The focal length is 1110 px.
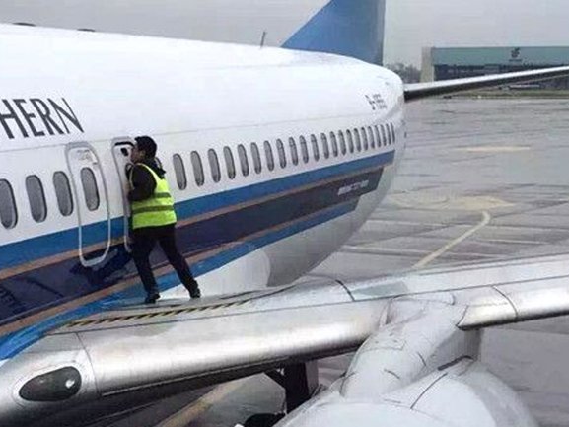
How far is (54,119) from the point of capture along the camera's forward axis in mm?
8169

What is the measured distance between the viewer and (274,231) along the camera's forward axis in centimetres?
1233

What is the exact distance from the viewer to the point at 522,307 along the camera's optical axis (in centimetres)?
906

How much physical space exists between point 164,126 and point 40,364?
323 cm

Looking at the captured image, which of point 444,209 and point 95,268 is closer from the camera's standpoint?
point 95,268

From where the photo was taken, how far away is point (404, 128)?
18.7 metres

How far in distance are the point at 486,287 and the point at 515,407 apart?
2.26 m

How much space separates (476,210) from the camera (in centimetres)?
2720

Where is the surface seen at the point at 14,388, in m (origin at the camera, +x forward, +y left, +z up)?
(6.97, 1.69, -1.09)

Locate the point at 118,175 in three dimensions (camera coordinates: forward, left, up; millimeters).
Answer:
(8870, 1320, 306)

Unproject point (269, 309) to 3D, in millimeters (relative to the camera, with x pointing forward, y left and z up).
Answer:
(8634, 115, -743)

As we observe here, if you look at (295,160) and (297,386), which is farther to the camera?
(295,160)

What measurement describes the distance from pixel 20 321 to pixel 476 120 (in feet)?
242

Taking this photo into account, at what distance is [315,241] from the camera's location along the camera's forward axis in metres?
14.0

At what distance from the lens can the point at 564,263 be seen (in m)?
10.0

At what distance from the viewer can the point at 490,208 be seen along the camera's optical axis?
1085 inches

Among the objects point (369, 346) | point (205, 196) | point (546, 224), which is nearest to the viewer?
point (369, 346)

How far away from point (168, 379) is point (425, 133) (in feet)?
191

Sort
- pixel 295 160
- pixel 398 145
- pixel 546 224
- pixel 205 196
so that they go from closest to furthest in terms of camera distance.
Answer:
1. pixel 205 196
2. pixel 295 160
3. pixel 398 145
4. pixel 546 224

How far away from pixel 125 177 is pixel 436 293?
8.85ft

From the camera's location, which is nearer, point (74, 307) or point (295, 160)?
point (74, 307)

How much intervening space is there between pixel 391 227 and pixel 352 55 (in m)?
5.13

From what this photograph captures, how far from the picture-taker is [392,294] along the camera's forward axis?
9087mm
